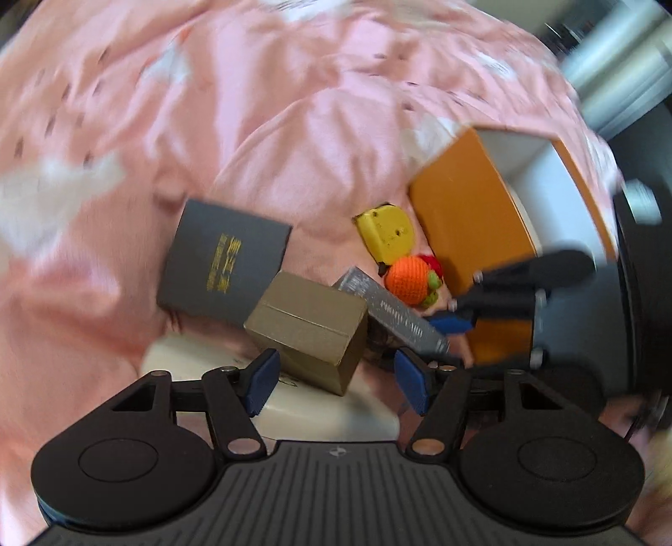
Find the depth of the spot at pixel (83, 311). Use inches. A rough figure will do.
The camera is 5 inches from the spot at pixel (83, 311).
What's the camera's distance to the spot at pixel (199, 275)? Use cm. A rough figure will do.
About 19 centimeters.
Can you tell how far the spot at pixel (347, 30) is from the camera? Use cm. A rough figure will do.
Roughly 38 centimeters from the viewpoint.
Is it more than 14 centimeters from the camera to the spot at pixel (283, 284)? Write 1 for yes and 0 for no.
1
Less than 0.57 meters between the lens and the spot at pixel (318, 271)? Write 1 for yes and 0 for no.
1
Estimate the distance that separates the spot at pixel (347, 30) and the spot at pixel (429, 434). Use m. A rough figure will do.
Roughly 0.54 meters.
